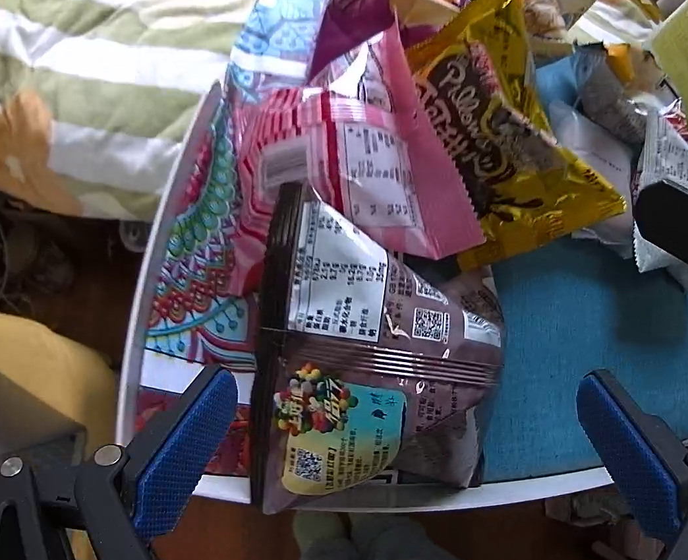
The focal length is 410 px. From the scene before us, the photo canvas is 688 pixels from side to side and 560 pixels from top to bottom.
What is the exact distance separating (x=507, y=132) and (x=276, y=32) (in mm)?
189

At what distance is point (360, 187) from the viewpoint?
0.452 feet

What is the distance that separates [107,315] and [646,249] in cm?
93.4

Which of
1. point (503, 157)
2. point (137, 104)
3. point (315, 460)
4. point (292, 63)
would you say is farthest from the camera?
point (137, 104)

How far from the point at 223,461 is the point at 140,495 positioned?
0.101 metres

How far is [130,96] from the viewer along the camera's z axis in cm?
42.1

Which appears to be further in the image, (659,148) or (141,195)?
(141,195)

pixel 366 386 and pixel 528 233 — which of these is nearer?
pixel 366 386

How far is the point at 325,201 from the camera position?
14.0 centimetres

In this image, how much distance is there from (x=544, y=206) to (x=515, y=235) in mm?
20

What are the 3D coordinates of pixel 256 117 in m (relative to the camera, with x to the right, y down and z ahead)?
(-0.038, -0.066, 0.158)

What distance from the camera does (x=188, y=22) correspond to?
0.451m

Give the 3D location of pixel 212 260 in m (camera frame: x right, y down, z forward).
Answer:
(-0.063, -0.008, 0.187)

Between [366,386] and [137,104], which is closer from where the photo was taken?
[366,386]

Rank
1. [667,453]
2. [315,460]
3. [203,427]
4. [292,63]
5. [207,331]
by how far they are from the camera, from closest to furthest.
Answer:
[667,453], [203,427], [315,460], [207,331], [292,63]

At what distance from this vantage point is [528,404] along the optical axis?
193mm

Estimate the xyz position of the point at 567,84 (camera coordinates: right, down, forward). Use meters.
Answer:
(0.184, -0.166, 0.277)

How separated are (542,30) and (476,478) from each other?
25.8 cm

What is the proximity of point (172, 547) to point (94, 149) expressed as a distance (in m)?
0.817

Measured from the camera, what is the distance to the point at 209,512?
0.762 m

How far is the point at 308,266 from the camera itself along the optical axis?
0.422 ft

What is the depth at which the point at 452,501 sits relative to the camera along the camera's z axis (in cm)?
14.9

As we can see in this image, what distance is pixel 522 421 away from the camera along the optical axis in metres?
0.189
